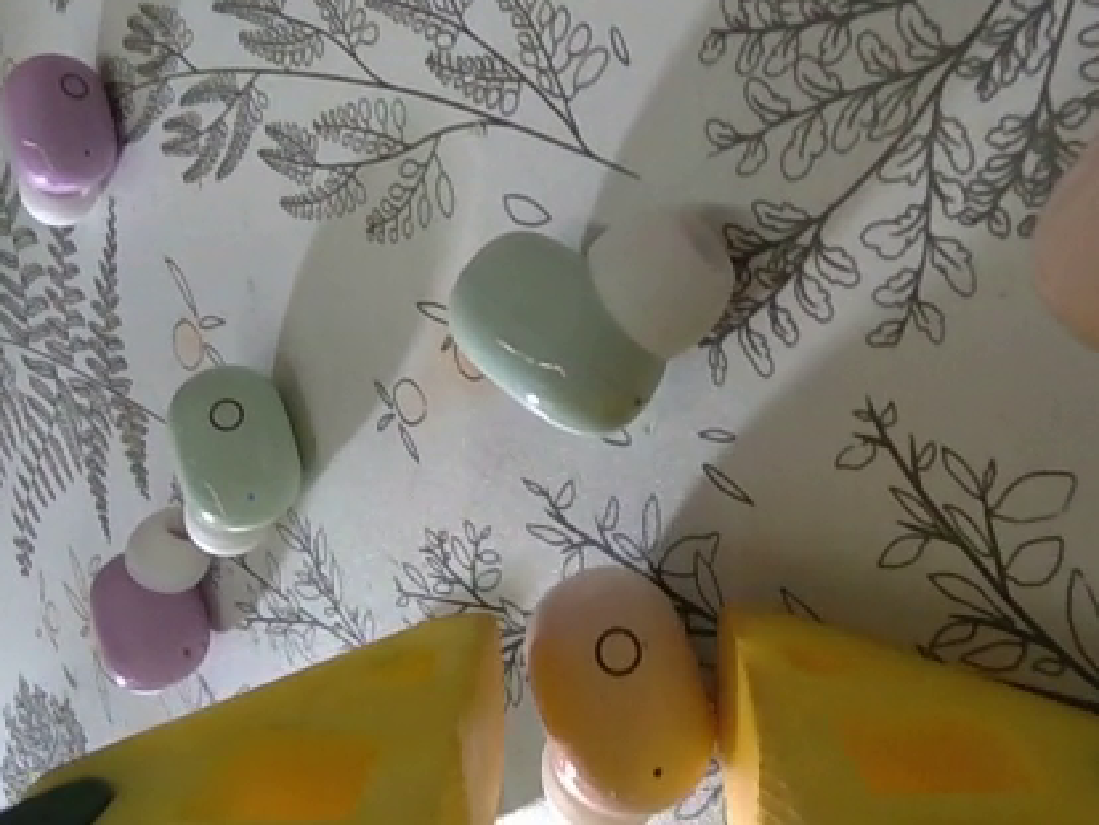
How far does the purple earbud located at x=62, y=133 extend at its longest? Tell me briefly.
Estimated 2.7 centimetres.
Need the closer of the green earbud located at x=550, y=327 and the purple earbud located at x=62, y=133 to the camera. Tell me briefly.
The green earbud is nearer.
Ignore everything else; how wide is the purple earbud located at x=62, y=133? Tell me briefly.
1.5 centimetres or so.
